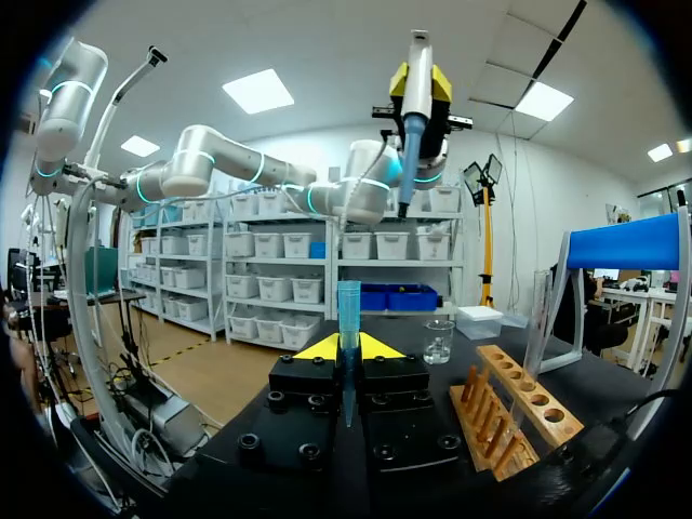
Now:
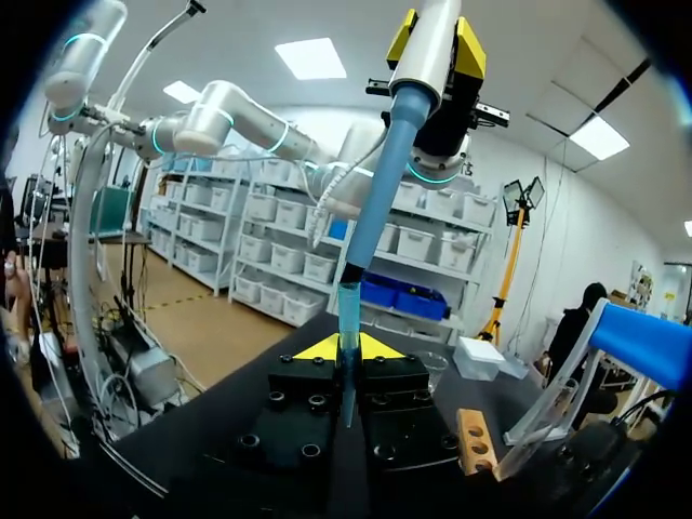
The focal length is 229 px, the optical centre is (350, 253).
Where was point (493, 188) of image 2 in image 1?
[453, 175]
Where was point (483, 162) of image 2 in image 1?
hidden
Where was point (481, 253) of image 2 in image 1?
[457, 238]
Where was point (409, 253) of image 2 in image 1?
[389, 255]
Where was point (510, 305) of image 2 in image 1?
[498, 279]
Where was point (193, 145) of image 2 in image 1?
[182, 189]
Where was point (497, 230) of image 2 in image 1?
[467, 213]
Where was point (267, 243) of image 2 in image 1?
[252, 278]
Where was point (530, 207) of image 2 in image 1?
[492, 183]
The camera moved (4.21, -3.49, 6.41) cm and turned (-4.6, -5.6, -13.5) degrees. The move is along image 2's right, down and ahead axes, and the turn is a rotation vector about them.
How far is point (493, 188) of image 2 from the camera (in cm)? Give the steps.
In image 1: (453, 175)
Lens distortion: too large to triangulate
Depth by eye ≈ 207.1 cm
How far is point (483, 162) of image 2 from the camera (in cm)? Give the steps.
In image 1: hidden, so can't triangulate
Depth by eye ≈ 208.9 cm
